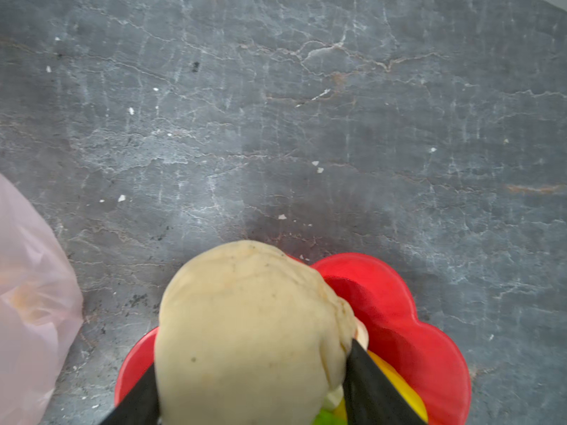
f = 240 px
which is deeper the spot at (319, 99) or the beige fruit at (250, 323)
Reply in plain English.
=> Of the two, the spot at (319, 99) and the beige fruit at (250, 323), the farther is the spot at (319, 99).
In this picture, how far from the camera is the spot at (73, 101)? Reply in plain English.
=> The camera sees the spot at (73, 101) at a depth of 7.4 inches.
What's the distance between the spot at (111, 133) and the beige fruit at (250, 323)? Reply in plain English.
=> The spot at (111, 133) and the beige fruit at (250, 323) are 7.9 inches apart.
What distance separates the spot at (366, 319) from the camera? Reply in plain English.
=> From where the picture was taken, the spot at (366, 319) is about 8.0 inches away.
